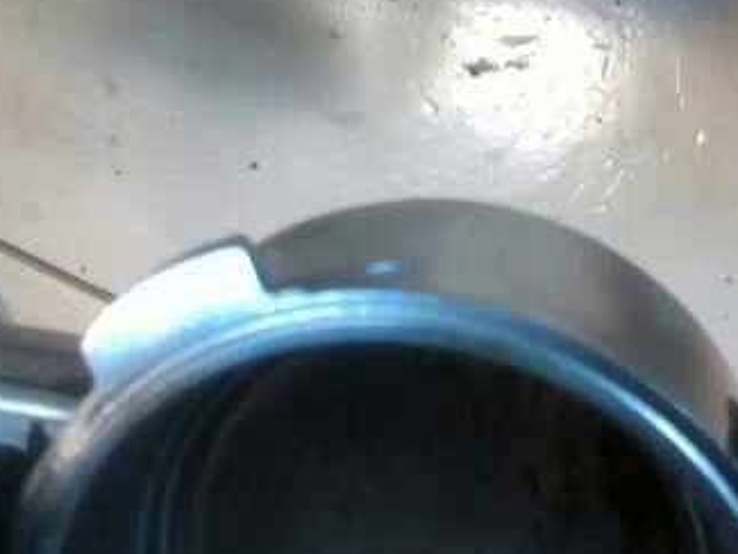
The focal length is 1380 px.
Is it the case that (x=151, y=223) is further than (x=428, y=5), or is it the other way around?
(x=151, y=223)

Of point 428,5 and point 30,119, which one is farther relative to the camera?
point 30,119

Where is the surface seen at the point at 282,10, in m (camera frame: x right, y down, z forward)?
(-0.017, -0.052, 0.271)

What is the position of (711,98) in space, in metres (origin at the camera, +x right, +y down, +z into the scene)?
(0.060, -0.031, 0.243)

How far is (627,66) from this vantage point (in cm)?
24.7

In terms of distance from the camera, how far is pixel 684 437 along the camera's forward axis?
96 millimetres

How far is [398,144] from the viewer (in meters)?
0.270

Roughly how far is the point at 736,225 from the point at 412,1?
0.239 feet

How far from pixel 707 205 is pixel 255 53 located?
93 millimetres

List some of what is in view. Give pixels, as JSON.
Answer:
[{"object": "holder", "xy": [412, 266]}]

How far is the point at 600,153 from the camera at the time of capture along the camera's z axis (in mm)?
254

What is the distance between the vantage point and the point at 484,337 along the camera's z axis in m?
0.094

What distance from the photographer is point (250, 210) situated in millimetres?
288

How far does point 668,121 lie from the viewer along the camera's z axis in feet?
0.810

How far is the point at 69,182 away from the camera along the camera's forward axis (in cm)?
30.4

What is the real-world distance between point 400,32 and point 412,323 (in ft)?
0.577

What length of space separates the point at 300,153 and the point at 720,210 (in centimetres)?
8.4
